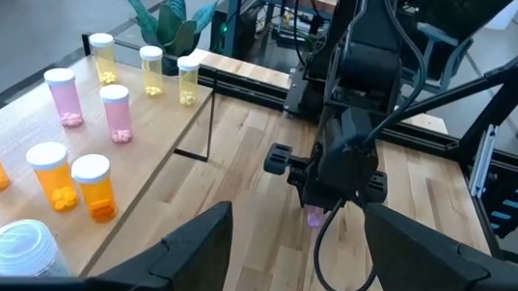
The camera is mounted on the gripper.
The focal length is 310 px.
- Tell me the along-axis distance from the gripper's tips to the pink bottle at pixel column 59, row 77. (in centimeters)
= 23.4
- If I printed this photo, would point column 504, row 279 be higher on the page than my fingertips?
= No
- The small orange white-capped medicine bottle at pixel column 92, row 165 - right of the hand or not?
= No
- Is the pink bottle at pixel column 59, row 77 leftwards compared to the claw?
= Yes
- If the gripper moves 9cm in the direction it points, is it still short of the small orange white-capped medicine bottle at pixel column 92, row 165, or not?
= Yes
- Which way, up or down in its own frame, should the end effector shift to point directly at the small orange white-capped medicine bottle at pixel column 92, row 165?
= down
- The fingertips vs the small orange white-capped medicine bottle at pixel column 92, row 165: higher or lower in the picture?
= Lower
